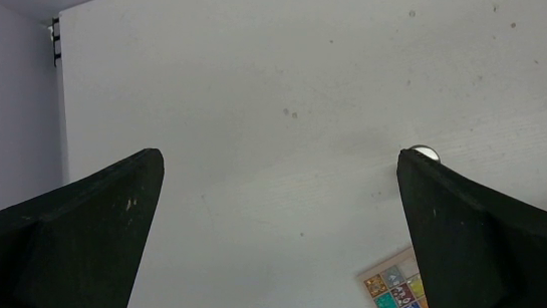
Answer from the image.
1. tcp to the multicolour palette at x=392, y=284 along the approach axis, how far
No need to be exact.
3 cm
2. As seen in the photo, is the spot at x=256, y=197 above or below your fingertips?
Below
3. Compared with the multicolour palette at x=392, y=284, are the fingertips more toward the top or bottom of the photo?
Top
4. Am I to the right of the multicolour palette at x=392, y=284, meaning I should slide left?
No
